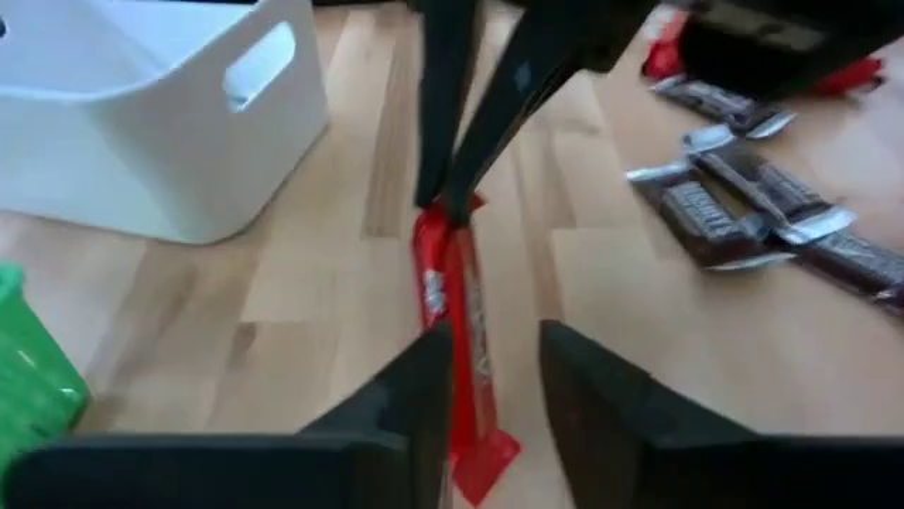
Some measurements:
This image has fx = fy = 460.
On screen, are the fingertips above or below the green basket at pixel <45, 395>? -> above
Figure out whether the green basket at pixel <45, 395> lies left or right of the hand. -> left
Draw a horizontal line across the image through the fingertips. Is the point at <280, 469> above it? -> no
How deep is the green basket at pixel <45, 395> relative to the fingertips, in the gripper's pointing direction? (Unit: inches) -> roughly 1.0 inches
